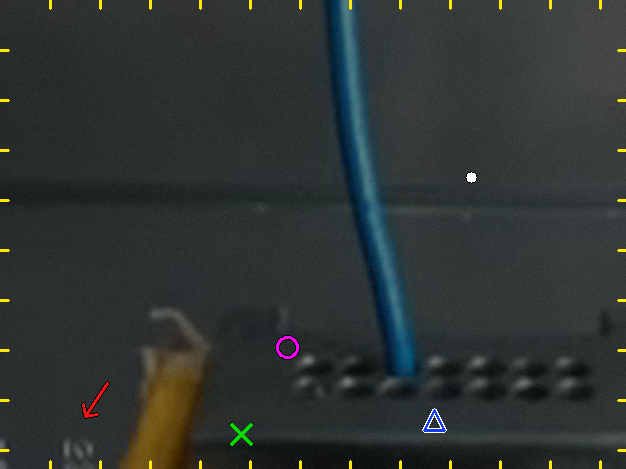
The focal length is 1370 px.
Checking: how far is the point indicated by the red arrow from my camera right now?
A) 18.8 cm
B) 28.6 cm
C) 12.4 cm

B

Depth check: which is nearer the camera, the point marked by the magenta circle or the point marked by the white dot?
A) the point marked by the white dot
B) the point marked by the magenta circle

B

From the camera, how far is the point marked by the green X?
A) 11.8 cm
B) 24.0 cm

A

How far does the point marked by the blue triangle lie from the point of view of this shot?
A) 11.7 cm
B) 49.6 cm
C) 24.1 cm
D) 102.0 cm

A

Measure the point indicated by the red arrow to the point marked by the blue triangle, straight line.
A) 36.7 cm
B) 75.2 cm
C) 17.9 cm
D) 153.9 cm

C

